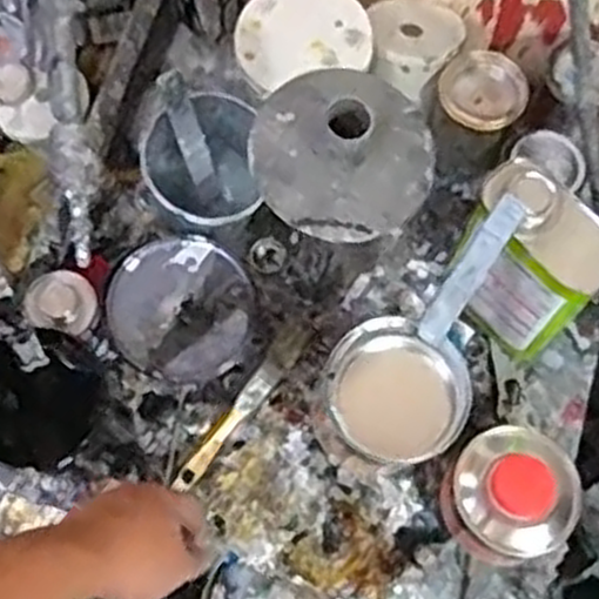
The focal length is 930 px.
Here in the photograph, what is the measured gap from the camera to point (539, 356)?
2.765ft

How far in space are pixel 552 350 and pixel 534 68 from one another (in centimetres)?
26.4

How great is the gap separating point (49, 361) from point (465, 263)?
31.4cm

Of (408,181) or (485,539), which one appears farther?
(485,539)

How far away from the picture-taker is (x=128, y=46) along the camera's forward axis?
81.5 cm

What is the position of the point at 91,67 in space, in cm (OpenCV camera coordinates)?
(-20.2, -22.5, 89.9)

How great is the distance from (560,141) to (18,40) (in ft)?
1.604

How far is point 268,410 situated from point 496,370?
20.6 cm

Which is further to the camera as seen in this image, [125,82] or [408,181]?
[125,82]

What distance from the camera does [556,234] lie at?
0.692 metres

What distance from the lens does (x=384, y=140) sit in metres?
0.577

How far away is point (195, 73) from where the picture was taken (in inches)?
36.04

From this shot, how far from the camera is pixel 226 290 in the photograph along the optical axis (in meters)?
0.748

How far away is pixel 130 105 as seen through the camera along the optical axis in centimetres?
86.3

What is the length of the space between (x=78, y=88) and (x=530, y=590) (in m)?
0.569

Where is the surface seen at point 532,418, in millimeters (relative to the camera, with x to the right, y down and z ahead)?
(207, 106, 828)

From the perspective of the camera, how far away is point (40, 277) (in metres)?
0.724

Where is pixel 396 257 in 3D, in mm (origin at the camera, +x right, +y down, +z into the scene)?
(90, -39, 862)

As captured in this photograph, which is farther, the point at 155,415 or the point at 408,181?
the point at 155,415

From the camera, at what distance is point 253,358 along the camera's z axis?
822 mm

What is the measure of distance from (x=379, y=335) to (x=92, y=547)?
265 mm
